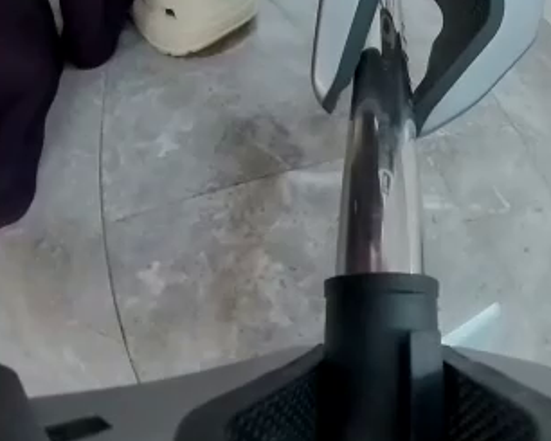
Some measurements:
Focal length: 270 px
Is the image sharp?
No, the image looks somewhat soft and lacks fine detail.
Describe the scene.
The camera looks down at a mottled grey floor with visible seams. A shiny metal tube rises from a black fitting on the right, with grey and black curved parts near its top. Dark clothing and part of a cream shoe appear at the upper left.
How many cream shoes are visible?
One cream shoe is visible.
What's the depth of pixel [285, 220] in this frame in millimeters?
~195 millimeters
